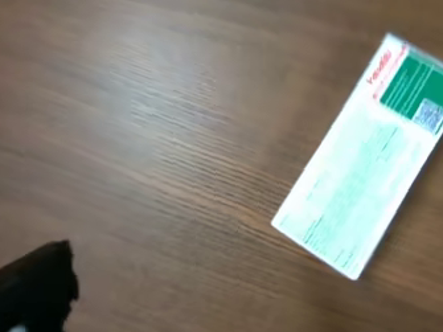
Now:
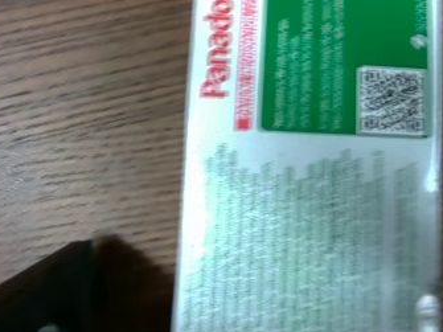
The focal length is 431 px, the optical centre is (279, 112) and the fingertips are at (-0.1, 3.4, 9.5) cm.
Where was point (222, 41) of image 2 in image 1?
[381, 66]
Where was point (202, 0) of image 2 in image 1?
[381, 50]
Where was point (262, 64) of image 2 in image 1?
[391, 81]
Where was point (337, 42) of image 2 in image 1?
[421, 86]
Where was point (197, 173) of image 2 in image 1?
[351, 105]
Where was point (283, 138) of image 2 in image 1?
[385, 108]
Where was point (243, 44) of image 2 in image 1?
[388, 71]
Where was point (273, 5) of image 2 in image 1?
[404, 64]
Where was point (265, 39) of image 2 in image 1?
[396, 73]
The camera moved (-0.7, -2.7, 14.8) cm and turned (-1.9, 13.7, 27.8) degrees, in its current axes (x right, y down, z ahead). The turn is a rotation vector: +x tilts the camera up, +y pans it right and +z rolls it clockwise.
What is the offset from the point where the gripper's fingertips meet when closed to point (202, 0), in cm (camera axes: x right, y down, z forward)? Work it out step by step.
Same point in image 1: (381, 50)
Lens distortion: small
Corrected for the turn = (381, 50) rotated by (1.9, -13.7, -27.8) degrees = (237, 21)
Parallax in x = 237 - 202 = 35 px
Pixels from centre = 237 - 279 = -42 px
Depth = (focal length · move right - pixels from centre · move ahead) / parallax = (431 · (-0.7) - (-42) · 14.8) / 35 = (-301.7 - (-621.6)) / 35 = 319.9 / 35 = 9.1 cm
Right of the camera = (x - centre x) · depth / focal length = (202 - 279) · 9.1 / 431 = -1.6 cm
Down from the camera = (y - centre y) · depth / focal length = (0 - 112) · 9.1 / 431 = -2.4 cm
Offset = (right, down, depth) - fingertips = (-1.6, -2.4, 9.1) - (-0.1, 3.4, 9.5) = (-1.5, -5.8, -0.4) cm
Would the fingertips close on that exact spot? no
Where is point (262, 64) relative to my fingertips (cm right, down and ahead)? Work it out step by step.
Same point in image 1: (391, 81)
Lens distortion: small, but there's too little parallax to triangulate reliably
Depth ≈ 8.5 cm
Right of the camera = (x - centre x) · depth / focal length = (262 - 279) · 8.5 / 431 = -0.3 cm
Down from the camera = (y - centre y) · depth / focal length = (64 - 112) · 8.5 / 431 = -0.9 cm
Offset = (right, down, depth) - fingertips = (-0.3, -0.9, 8.5) - (-0.1, 3.4, 9.5) = (-0.2, -4.3, -1.0) cm
Would the fingertips close on that exact spot? no
